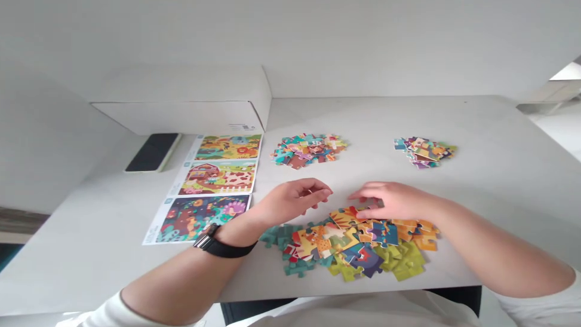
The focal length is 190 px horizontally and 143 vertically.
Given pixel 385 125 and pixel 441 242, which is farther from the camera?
pixel 385 125

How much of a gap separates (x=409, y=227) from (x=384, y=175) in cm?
15.8

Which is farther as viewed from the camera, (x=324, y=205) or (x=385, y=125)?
(x=385, y=125)

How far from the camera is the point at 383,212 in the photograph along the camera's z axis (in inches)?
11.21

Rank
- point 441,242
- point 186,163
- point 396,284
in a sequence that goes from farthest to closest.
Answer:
point 186,163 → point 441,242 → point 396,284

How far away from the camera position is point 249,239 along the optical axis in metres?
0.278

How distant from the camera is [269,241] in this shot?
0.352 metres

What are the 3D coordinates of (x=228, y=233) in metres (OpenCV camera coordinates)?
(-0.083, 0.131, 0.275)

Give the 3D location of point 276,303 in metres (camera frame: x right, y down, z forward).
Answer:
(-0.031, 0.415, 0.400)

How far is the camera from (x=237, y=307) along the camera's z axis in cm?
42.0

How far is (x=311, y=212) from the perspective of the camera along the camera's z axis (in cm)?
37.4

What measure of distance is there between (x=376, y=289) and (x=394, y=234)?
0.388ft

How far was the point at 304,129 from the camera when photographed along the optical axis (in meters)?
0.567

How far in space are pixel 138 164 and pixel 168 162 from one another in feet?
0.225

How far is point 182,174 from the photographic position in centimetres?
51.2

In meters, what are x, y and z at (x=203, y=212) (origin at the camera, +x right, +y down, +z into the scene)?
(-0.172, 0.136, 0.421)

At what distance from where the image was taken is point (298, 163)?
0.473 meters

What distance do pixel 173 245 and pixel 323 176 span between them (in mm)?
340

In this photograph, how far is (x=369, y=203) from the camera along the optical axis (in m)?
0.360

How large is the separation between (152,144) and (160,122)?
8.5cm

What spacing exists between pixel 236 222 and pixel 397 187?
26.8 cm

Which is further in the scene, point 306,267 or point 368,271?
point 306,267

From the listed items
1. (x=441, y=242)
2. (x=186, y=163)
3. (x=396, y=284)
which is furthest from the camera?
(x=186, y=163)
